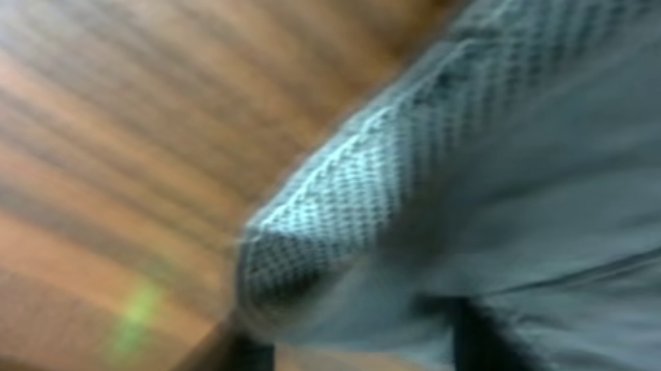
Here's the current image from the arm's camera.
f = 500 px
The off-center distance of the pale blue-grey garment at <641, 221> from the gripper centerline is 4 cm right.
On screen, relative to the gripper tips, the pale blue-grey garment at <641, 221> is higher.
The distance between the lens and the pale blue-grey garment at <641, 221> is 7 cm.
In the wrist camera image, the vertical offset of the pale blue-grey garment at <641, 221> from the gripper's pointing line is 3 cm up.
